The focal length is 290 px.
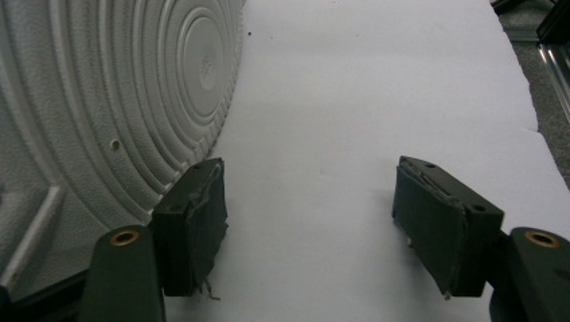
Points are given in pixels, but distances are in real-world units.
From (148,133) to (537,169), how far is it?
140 mm

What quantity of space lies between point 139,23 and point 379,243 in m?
0.100

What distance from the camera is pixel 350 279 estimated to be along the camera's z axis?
9.6 cm

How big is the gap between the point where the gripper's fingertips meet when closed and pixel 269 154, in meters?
0.021

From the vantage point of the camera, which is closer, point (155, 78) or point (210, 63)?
point (155, 78)

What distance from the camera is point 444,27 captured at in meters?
0.160

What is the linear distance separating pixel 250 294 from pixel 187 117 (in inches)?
2.55

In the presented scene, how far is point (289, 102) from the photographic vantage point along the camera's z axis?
0.139 m

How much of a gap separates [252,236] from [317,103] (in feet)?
0.224

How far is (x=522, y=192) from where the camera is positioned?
0.352 feet

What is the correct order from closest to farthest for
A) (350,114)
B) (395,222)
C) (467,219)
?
(467,219), (395,222), (350,114)

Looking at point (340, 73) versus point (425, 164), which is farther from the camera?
point (340, 73)

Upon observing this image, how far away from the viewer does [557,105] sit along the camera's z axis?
2.884ft

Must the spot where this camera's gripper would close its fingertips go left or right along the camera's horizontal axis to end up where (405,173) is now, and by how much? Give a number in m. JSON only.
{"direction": "right", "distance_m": 0.027}

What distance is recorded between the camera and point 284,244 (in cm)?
10.4

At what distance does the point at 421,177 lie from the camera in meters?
0.079

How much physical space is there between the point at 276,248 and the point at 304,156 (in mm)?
40

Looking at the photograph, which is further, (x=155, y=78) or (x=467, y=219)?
(x=155, y=78)

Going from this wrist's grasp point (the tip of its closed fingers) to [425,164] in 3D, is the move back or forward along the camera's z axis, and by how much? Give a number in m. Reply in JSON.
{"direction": "back", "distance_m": 0.026}

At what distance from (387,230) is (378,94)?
2.59 inches

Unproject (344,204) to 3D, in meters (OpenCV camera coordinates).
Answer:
(0.023, 0.017, 0.110)

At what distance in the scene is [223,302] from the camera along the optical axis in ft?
0.313

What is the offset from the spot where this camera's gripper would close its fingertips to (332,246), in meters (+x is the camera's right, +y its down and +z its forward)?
(0.008, 0.024, -0.010)

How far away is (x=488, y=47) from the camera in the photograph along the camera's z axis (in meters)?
0.149

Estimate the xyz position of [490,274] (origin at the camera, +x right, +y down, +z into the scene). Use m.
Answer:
(0.044, 0.025, 0.063)

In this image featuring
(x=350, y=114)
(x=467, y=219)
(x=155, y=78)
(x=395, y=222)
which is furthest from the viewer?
(x=350, y=114)

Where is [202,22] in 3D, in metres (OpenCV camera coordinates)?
(-0.030, -0.051, 0.106)
